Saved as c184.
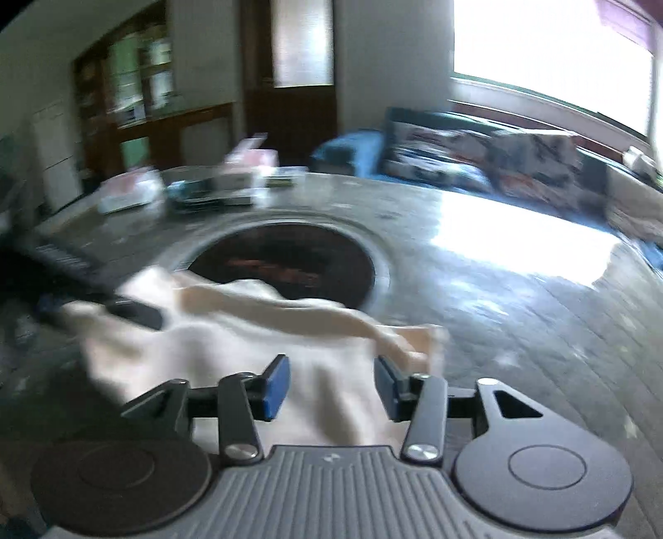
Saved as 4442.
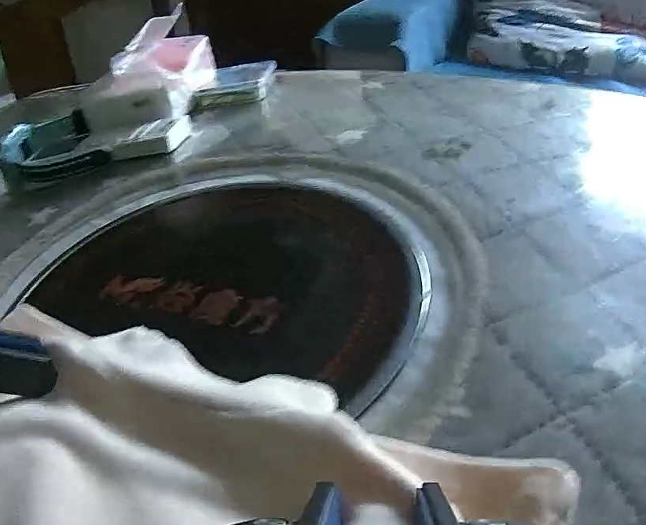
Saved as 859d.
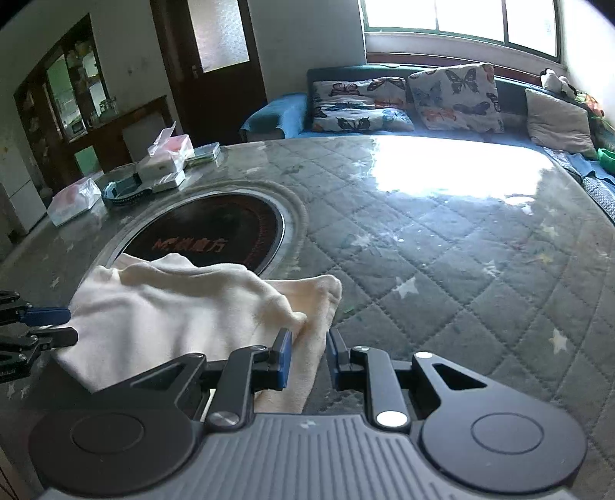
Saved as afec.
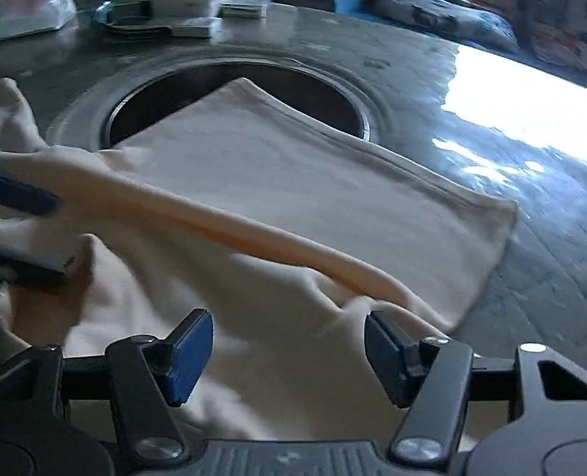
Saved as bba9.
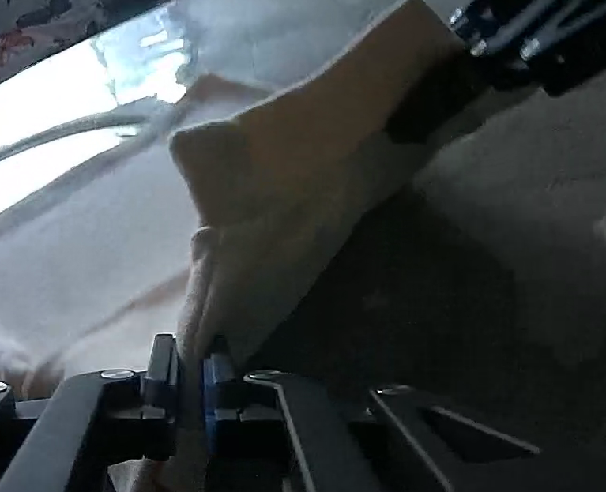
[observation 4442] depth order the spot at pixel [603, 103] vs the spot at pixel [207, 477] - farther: the spot at pixel [603, 103]
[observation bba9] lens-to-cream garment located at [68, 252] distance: 12.8 inches
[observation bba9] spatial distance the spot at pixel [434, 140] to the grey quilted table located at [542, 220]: 3.5 inches
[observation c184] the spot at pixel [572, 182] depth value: 53.8 inches
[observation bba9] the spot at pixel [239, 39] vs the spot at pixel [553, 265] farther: the spot at pixel [239, 39]
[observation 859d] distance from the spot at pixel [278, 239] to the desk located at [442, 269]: 6.7 inches
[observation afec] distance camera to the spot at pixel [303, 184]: 12.6 inches
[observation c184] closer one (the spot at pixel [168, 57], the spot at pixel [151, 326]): the spot at pixel [151, 326]
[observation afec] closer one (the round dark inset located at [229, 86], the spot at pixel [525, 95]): the round dark inset located at [229, 86]
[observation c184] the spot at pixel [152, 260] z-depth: 14.1 inches
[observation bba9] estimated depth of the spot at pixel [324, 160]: 7.8 inches
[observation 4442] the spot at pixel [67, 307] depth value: 12.1 inches
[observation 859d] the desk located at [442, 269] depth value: 9.3 inches
